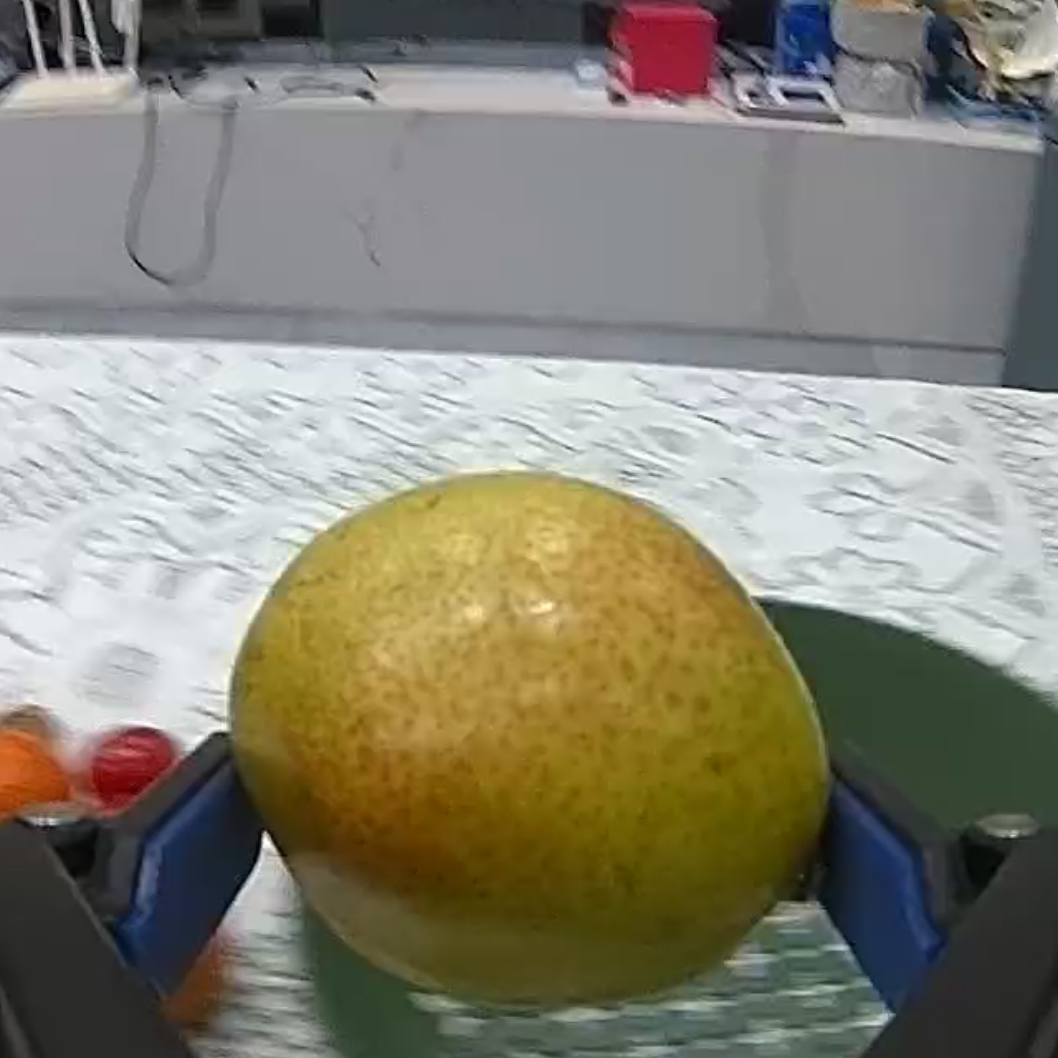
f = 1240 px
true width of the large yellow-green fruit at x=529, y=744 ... 5.2 centimetres
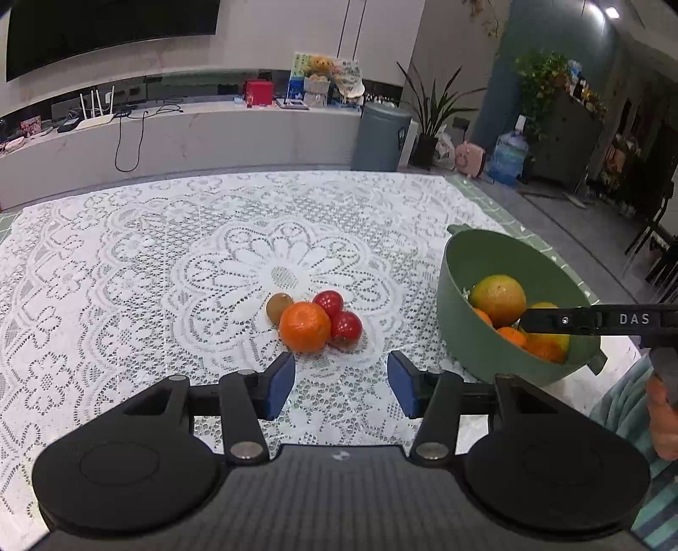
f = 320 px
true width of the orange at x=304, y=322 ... 4.3 centimetres
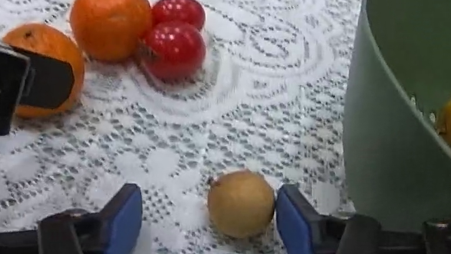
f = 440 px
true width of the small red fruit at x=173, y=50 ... 3.3 centimetres
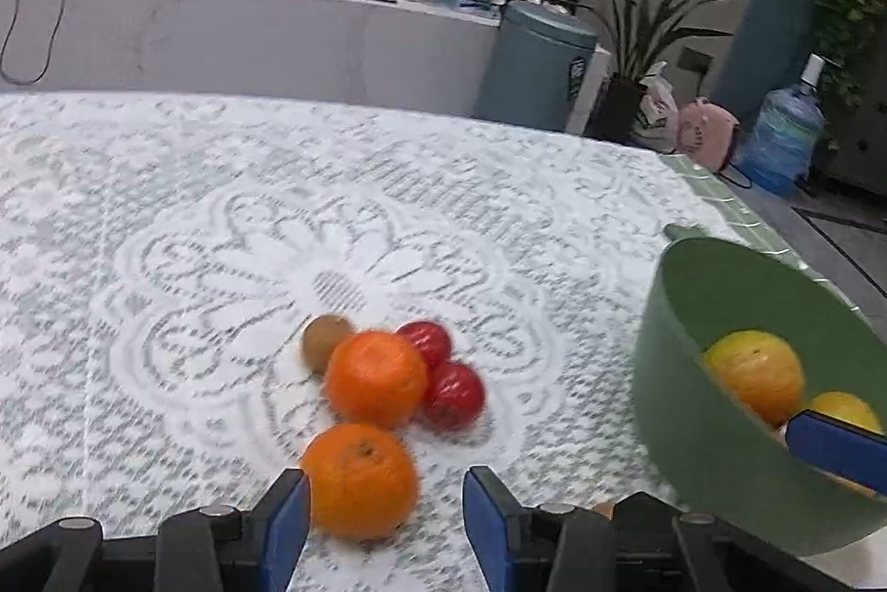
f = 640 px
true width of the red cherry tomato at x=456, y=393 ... 2.7 centimetres
